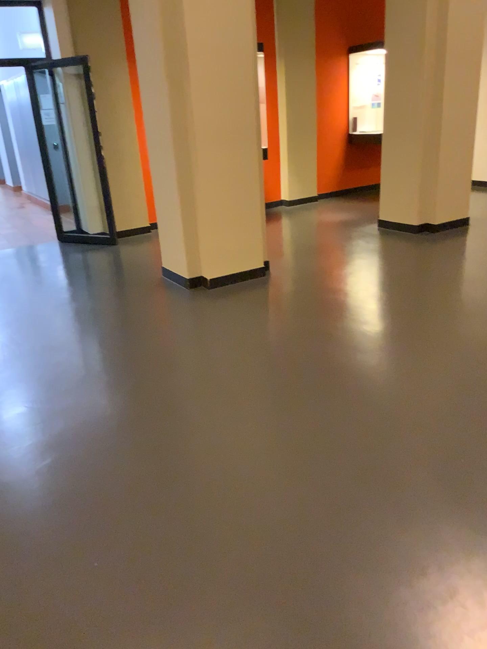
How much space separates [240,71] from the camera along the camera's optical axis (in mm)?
4113

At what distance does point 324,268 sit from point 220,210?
110 centimetres

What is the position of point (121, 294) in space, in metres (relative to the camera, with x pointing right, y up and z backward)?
(-1.01, 0.19, -4.49)

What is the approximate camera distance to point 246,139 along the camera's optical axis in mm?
4340

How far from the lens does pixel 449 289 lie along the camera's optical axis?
411 cm

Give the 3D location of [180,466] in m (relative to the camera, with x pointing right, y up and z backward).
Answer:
(-0.26, -0.63, -2.27)

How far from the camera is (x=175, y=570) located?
68.9 inches

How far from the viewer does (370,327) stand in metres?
3.51

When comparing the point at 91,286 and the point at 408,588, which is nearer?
the point at 408,588

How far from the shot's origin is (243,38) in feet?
13.4

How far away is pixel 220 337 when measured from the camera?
11.6 ft

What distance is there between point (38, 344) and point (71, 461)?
4.81ft

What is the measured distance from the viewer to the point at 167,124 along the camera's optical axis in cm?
412

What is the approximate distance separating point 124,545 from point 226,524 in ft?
1.18

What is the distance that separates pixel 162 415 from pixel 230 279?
85.6 inches

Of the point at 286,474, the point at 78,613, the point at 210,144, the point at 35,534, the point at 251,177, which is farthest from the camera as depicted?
the point at 251,177

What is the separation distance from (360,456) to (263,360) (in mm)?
1036

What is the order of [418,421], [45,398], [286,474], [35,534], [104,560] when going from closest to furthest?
[104,560], [35,534], [286,474], [418,421], [45,398]

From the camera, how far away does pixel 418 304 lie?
12.6 ft

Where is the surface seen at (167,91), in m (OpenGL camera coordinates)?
(-0.56, 1.69, -4.02)

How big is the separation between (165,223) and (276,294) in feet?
3.81

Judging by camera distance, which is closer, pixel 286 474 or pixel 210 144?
pixel 286 474

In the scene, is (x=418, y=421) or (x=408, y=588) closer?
(x=408, y=588)
